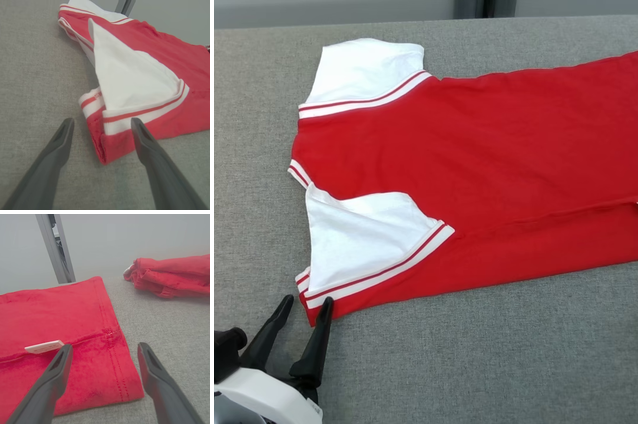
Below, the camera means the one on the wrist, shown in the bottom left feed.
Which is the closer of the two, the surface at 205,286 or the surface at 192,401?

the surface at 192,401

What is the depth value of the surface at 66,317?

about 0.222 metres

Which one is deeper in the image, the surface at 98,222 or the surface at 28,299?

the surface at 98,222

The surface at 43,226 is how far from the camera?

about 0.542 metres

